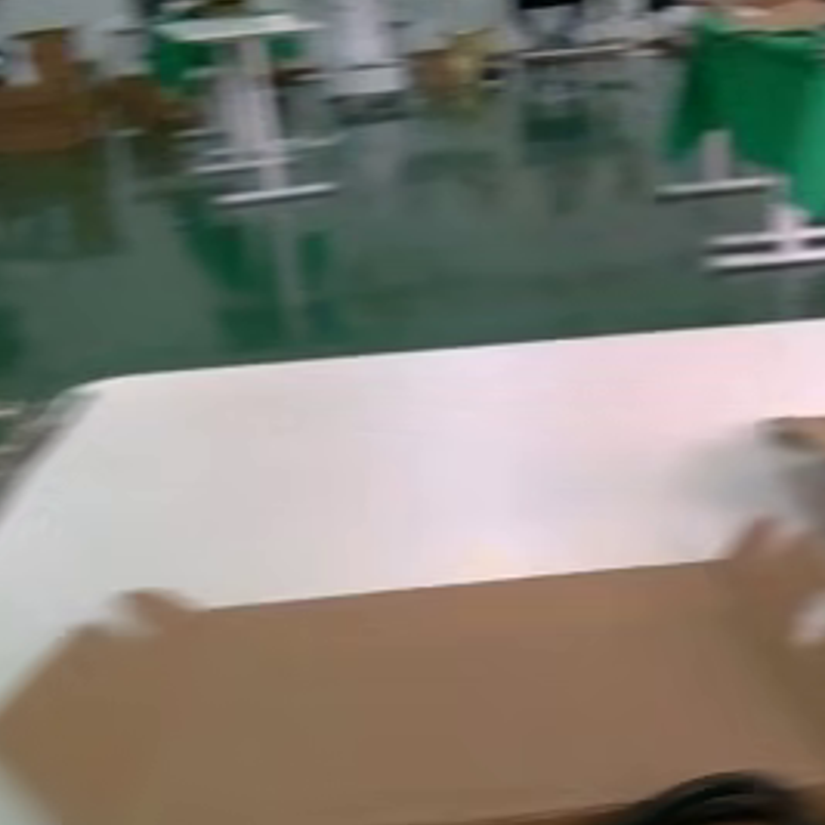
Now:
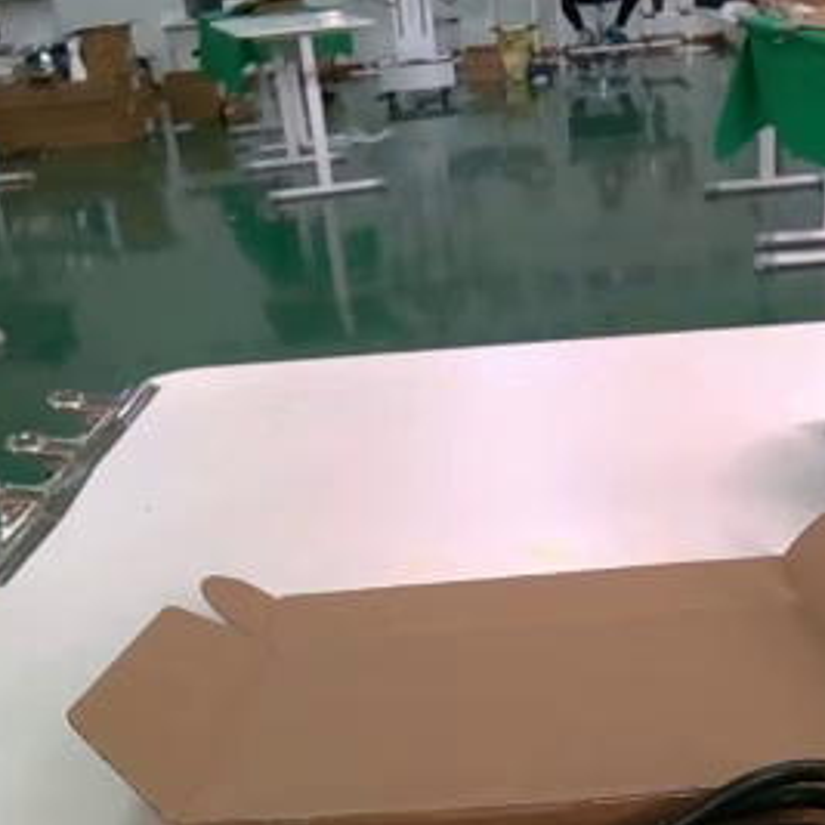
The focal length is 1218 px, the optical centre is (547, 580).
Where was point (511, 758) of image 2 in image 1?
[436, 774]
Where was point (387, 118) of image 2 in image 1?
[339, 122]
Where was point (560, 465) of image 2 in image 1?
[497, 470]
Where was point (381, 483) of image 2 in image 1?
[315, 491]
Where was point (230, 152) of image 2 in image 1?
[178, 157]
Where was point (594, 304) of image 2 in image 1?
[546, 307]
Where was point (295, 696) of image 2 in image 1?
[217, 713]
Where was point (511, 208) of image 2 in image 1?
[462, 212]
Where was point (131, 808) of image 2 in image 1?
out of view
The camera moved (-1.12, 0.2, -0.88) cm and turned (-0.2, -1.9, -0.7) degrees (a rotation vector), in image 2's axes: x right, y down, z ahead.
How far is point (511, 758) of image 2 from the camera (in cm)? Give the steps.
Match in image 1: (436, 774)
Lens distortion: small
Without the rotation = (436, 774) rotated by (0.2, 1.9, 0.7) degrees = (474, 768)
Parallax in x = 474 − 511 = -37 px
Pixels from centre = 474 − 547 = -73 px
Depth = (focal length × move right − pixels from centre × move ahead) ÷ parallax = (1218 × (-1.12) − (-73) × (-0.88)) ÷ (-37) = (-1364.16 − 64.24) ÷ (-37) = -1428.4 ÷ (-37) = 38.6 cm
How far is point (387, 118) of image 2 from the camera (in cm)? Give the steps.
Match in image 1: (339, 122)
Lens distortion: small
Without the rotation = (339, 122) rotated by (0.2, 1.9, 0.7) degrees = (386, 117)
Parallax in x = 386 − 387 = -1 px, too small to triangulate
Estimated depth ≈ 561.9 cm
